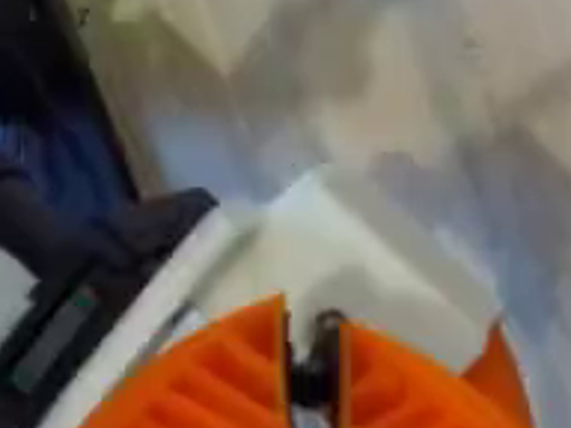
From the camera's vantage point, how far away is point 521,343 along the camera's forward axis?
1.283ft

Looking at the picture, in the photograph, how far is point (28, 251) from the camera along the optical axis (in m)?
0.250

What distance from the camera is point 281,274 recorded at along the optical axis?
22.2 cm

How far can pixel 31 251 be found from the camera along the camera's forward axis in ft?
0.821

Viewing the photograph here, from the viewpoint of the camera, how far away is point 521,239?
1.264 ft

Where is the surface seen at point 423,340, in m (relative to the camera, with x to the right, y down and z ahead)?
(0.028, 0.025, 0.216)

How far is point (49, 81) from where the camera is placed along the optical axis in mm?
441

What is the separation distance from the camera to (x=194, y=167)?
0.434 metres

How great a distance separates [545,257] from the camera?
383 mm

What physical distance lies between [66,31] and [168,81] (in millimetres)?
47

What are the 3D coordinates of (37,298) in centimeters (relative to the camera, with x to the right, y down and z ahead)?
(-5.3, 1.8, 23.4)

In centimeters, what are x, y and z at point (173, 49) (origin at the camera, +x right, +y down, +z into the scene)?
(-4.3, -6.3, 43.0)

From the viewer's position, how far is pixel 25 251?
250 mm
